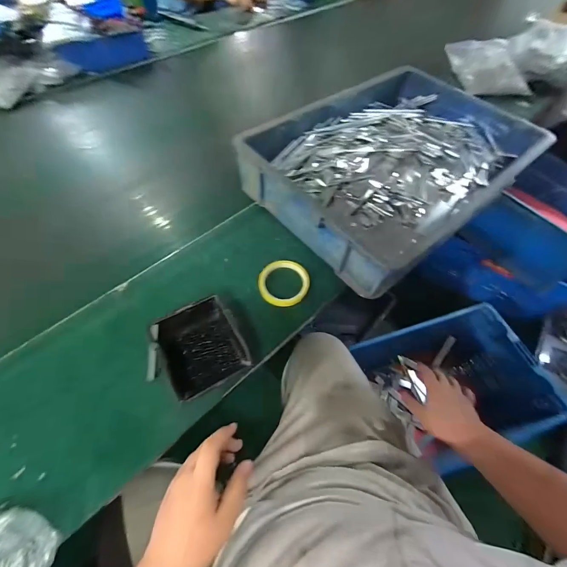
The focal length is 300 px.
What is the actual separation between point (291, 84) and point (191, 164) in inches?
31.16

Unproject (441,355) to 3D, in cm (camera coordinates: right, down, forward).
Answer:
(66.5, 30.2, 124.3)

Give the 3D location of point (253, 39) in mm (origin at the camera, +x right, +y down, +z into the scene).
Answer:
(-135, -1115, 1352)

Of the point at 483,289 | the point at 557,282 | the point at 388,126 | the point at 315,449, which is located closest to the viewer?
the point at 315,449

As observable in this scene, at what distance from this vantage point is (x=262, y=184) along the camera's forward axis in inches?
24.73

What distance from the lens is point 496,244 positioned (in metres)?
1.23

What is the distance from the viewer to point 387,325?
1.61m

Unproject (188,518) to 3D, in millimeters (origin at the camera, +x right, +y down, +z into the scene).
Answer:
(-97, 242, 304)

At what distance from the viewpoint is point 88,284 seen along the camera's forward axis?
0.64 m

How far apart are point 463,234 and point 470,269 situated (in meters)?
0.19

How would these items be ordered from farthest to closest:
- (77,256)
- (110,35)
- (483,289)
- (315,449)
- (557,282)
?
(483,289) > (557,282) > (110,35) > (77,256) > (315,449)

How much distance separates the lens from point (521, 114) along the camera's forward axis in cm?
110.5

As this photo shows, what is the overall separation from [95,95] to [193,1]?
0.92 metres

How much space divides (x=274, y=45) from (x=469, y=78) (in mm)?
905

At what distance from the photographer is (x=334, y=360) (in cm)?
71.7

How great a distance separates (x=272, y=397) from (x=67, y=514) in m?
0.43

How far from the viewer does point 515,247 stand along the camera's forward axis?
45.41 inches

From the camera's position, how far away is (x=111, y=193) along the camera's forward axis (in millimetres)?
1152

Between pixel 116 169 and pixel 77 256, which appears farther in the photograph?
pixel 116 169

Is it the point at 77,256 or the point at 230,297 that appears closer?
the point at 230,297

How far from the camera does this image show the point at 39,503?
38.3cm

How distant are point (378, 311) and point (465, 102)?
753mm

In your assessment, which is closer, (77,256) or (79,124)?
(77,256)
